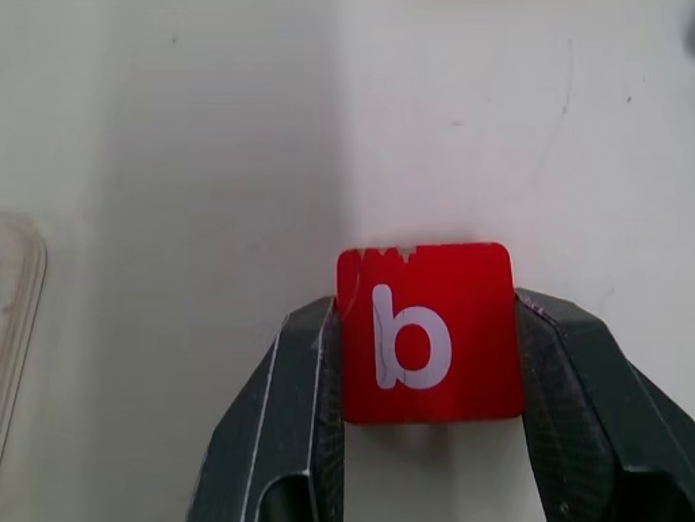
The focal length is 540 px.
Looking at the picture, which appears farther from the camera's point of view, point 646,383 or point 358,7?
point 358,7

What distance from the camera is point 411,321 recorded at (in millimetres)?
97

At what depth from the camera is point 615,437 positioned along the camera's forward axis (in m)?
0.06

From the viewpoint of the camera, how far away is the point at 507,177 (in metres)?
0.11

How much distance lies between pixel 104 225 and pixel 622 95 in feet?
0.37

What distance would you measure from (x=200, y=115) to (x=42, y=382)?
62 millimetres

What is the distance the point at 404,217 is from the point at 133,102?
6.4cm

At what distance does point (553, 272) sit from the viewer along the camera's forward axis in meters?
0.10

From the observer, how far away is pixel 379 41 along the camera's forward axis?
0.12m

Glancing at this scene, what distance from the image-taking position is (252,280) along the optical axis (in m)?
0.10

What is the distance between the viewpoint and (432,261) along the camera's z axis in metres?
0.10

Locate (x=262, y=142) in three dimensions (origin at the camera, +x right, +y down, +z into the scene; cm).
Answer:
(-1.8, -2.5, 11.3)

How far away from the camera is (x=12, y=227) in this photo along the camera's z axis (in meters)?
0.11

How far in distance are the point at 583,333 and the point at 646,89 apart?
66mm

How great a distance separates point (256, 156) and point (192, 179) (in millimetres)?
14

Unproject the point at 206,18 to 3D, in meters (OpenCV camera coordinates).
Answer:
(-0.032, -0.054, 0.120)

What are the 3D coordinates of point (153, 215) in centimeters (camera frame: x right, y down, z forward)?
(-4.0, -0.9, 11.0)

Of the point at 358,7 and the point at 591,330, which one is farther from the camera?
the point at 358,7

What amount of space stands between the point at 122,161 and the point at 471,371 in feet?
0.27

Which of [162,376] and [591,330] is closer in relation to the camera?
[591,330]

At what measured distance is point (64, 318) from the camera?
0.343ft
